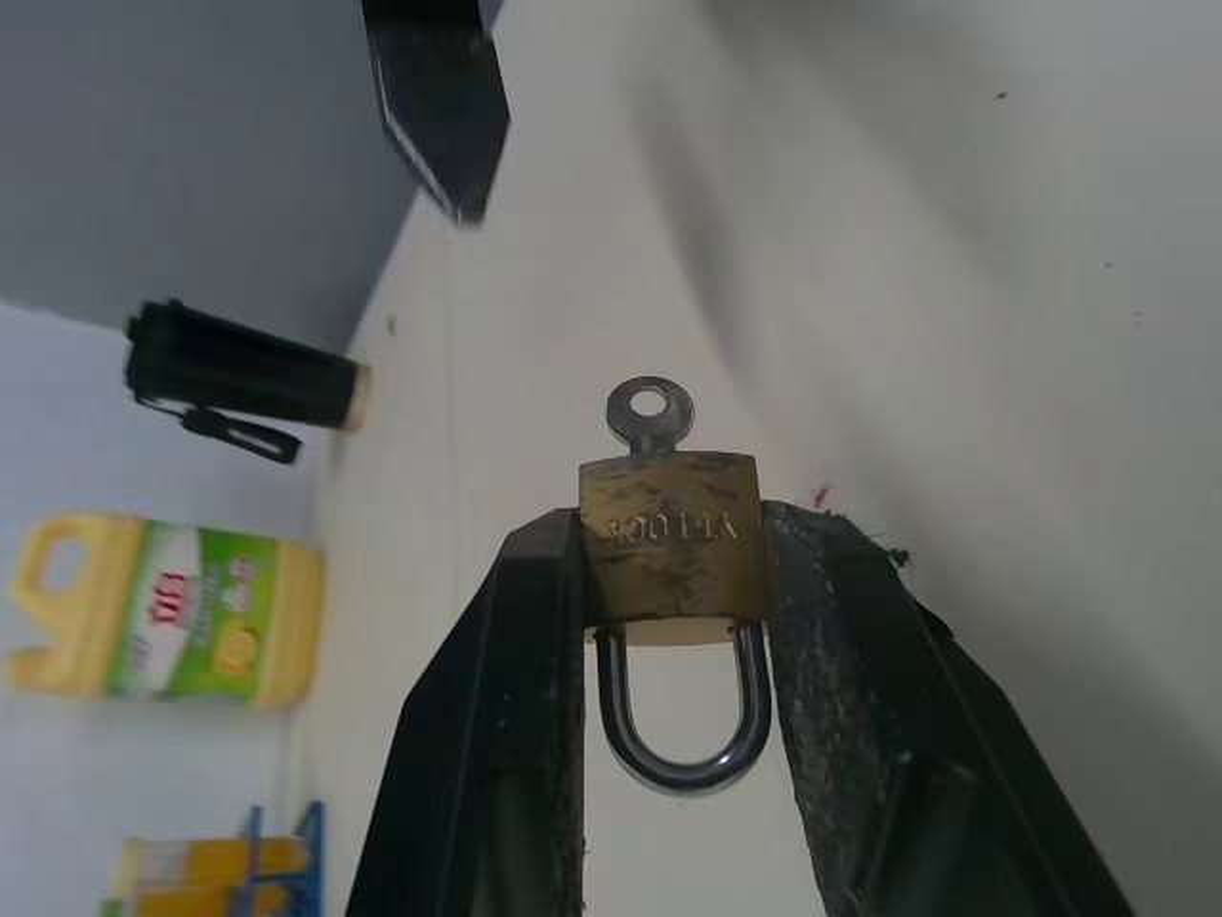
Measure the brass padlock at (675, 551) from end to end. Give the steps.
Physical size ≈ 5.6 cm
Edges: (666, 381), (688, 791)
Apparent size = √((688 - 666)² + (791 - 381)²) = 411 px
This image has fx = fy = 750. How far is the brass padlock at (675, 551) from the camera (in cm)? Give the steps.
Distance = focal length · physical size / apparent size = 750 · 5.6 / 411 = 10.2 cm
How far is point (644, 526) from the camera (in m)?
0.093
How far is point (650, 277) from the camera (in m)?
0.260
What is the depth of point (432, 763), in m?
0.061
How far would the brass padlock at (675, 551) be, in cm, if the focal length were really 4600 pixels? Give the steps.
Distance = focal length · physical size / apparent size = 4600 · 5.6 / 411 = 62.7 cm
